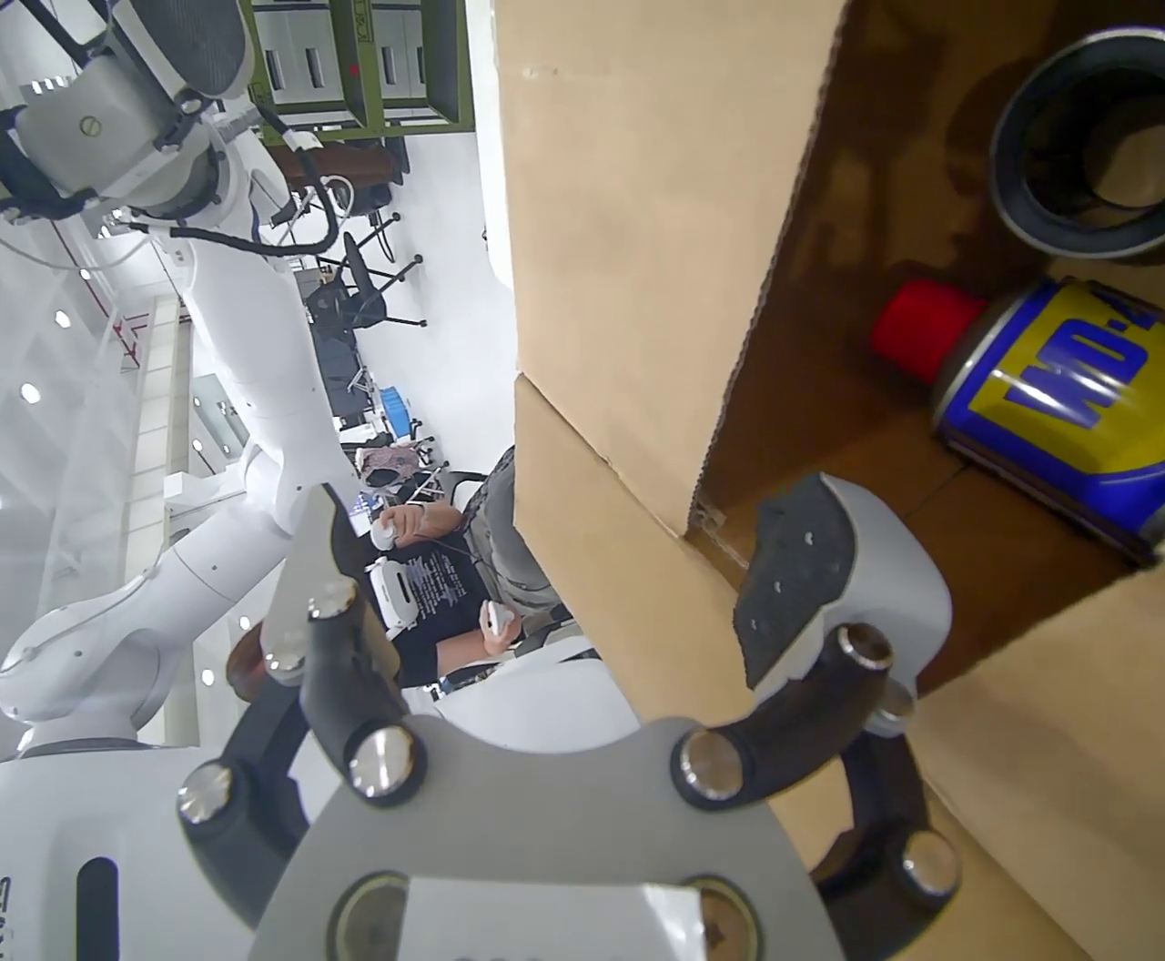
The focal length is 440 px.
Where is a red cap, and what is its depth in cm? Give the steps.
Position in the image: (924, 321)
Opposite edges: (896, 364), (949, 286)
Apparent size = √((949 − 896)² + (364 − 286)²) = 94 px
True size ≈ 3.2 cm
Distance from the camera = focal length × true size ÷ apparent size = 440 × 3.2 ÷ 94 = 15.0 cm
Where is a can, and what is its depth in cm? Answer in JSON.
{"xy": [1038, 411], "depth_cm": 11.6}
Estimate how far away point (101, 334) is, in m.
4.57
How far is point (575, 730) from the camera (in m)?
0.42
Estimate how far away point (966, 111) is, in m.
0.14
